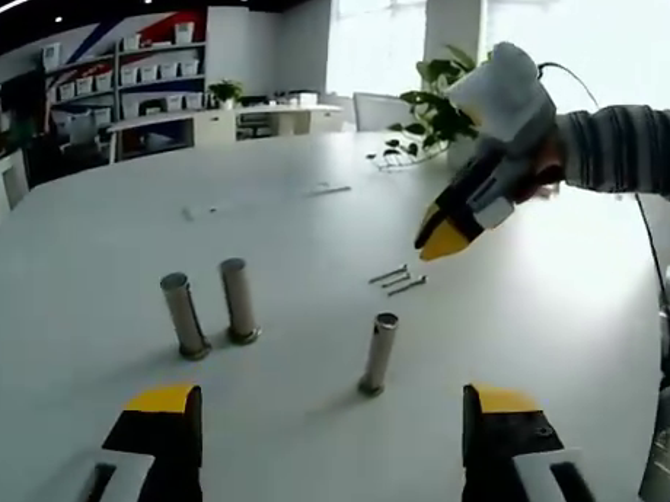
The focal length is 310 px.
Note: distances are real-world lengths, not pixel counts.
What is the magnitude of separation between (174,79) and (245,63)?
1294 millimetres

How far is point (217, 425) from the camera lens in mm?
158

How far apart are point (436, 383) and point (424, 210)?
350 mm

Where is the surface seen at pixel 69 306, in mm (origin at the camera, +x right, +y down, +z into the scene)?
(-270, 56, 224)

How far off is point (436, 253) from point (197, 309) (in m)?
0.220

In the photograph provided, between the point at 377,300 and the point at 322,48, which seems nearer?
the point at 377,300

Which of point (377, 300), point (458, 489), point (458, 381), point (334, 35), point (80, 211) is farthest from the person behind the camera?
point (334, 35)

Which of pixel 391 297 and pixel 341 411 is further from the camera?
pixel 391 297

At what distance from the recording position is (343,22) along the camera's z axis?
343.2 cm

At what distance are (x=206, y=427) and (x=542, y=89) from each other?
330mm

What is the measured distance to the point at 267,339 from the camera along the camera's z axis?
229 millimetres

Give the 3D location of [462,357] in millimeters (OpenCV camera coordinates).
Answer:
(102, 85, 222)

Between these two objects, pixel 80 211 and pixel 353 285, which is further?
pixel 80 211

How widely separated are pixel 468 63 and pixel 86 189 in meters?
1.001

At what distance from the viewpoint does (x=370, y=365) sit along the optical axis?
0.181 metres

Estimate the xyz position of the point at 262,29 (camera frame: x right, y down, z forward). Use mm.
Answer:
(-1261, -3997, 4408)

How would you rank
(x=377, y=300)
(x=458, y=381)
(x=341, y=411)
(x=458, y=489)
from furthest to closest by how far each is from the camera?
(x=377, y=300), (x=458, y=381), (x=341, y=411), (x=458, y=489)

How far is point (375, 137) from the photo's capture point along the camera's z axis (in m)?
1.199

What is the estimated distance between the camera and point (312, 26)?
392.6 cm

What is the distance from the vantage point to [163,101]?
155.91 inches

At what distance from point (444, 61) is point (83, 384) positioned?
923 millimetres

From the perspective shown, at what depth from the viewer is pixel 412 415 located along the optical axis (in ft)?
0.577

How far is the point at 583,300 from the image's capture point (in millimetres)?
293
